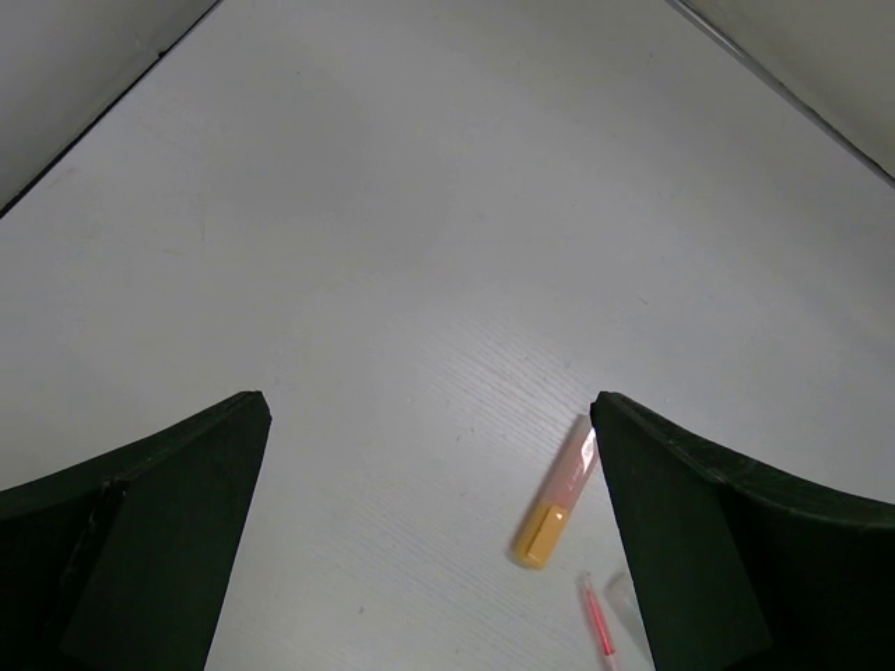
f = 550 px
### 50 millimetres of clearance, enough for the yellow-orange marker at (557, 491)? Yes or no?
Yes

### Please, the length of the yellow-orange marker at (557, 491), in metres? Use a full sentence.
At its longest, the yellow-orange marker at (557, 491) measures roughly 0.109 metres.

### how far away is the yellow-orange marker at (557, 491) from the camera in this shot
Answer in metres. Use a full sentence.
In camera coordinates, the yellow-orange marker at (557, 491) has a depth of 0.391 metres.

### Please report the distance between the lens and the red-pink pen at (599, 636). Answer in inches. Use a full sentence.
The red-pink pen at (599, 636) sits 15.1 inches from the camera.

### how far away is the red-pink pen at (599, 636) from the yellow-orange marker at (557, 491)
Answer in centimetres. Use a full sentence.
The Euclidean distance from the yellow-orange marker at (557, 491) to the red-pink pen at (599, 636) measures 10.6 centimetres.

